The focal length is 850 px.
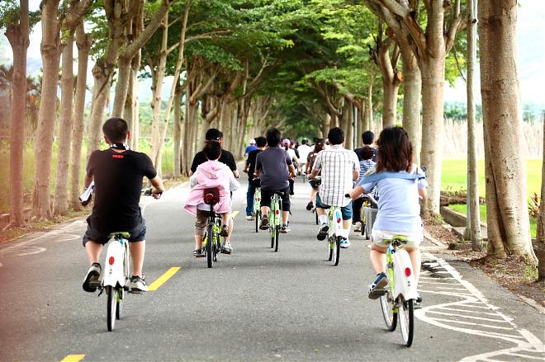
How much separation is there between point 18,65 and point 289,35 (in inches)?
926

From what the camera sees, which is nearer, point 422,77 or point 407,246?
point 407,246

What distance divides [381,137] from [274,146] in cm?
640

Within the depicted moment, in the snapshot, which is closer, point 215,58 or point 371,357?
point 371,357

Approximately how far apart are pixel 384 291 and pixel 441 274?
4.17m

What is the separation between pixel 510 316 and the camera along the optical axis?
8328 mm

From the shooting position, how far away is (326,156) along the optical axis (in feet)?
40.5

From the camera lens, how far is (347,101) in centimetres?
5203

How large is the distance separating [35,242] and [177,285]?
19.9 feet

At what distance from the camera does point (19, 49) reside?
1812cm

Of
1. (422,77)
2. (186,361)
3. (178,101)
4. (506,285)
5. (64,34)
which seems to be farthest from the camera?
(178,101)

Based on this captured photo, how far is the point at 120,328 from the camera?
24.1ft

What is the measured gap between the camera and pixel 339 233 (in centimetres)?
1170

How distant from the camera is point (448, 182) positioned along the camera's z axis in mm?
34781

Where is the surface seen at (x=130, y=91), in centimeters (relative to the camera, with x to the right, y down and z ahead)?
(-455, -289, 2734)

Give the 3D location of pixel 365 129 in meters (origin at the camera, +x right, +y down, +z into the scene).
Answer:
(4.78, -2.68, 43.78)

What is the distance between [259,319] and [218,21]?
24.5 meters

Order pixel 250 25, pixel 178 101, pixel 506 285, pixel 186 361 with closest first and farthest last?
1. pixel 186 361
2. pixel 506 285
3. pixel 250 25
4. pixel 178 101

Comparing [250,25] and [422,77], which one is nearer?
[422,77]

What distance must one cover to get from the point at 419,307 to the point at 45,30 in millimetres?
13704

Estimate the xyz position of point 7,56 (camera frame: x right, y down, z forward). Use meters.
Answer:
(-6.45, -3.04, 20.72)

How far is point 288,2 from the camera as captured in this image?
32.6m

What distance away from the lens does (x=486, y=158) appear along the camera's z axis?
40.8ft
